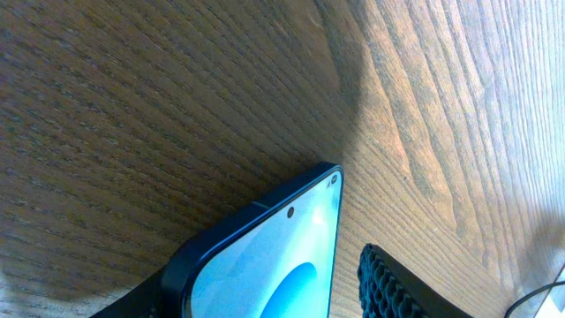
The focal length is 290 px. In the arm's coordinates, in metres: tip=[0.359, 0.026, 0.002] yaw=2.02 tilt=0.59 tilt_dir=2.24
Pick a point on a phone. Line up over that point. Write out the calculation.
Phone: at (252, 268)
Going straight down, the gripper lands at: (281, 260)
Error right in the image ≈ -0.014 m
Error up in the image ≈ 0.009 m (measured parallel to the ground, though from here the point appears below the landing spot)
Image right, in the arm's axes = (cos(yaw), sin(yaw)) = (cos(2.02), sin(2.02)) = (-0.434, 0.901)
Image up, in the arm's axes = (-sin(yaw), cos(yaw)) = (-0.901, -0.434)
Move = error right * image right + error up * image up = -0.014 * (-0.434, 0.901) + 0.009 * (-0.901, -0.434) = (-0.002, -0.017) m
Target = tip + move = (0.359, 0.026) + (-0.002, -0.017) = (0.357, 0.009) m
Length of the move = sqrt((-0.002)^2 + (-0.017)^2) = 0.017 m
Lined up before the move (within 0.02 m)? 0.017 < 0.02, so yes
